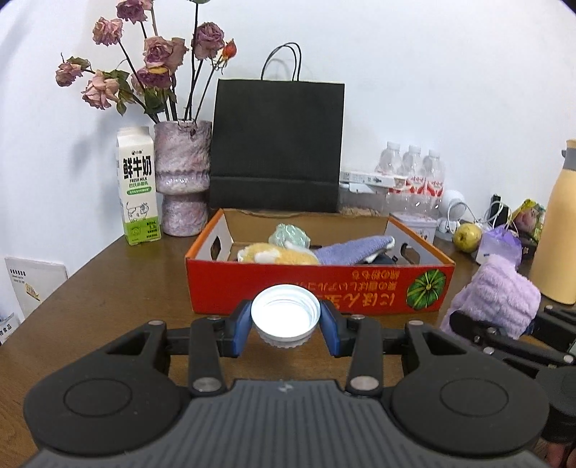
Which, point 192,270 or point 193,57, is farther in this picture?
point 193,57

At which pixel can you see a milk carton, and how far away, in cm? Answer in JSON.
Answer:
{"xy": [138, 185], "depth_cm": 45.7}

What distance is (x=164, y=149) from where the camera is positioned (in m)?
0.467

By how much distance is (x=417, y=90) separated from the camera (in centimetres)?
55.9

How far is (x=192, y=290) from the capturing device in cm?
28.5

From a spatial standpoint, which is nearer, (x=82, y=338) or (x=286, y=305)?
(x=286, y=305)

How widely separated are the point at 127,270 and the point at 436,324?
0.463 meters

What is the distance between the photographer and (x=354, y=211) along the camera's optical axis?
1.827ft

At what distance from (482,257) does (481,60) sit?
61.3cm

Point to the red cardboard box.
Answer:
[317, 288]

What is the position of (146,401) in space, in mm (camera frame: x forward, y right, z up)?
(48, -32, -37)

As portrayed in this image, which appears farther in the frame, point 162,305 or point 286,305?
point 162,305

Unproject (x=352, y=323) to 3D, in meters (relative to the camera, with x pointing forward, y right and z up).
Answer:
(0.106, 0.027, -0.035)

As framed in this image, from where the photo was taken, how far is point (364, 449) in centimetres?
3.8

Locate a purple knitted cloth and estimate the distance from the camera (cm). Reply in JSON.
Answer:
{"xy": [355, 248], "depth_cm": 35.1}

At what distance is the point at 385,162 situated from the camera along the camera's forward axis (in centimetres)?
59.6

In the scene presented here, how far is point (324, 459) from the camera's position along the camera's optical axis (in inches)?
1.43

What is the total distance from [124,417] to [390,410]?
0.198 ft

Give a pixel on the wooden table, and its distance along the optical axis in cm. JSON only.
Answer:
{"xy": [108, 306], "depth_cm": 28.9}

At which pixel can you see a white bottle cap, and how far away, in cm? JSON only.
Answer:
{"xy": [285, 313], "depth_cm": 13.6}

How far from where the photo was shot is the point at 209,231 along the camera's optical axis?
374mm

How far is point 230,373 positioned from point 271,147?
0.408 m
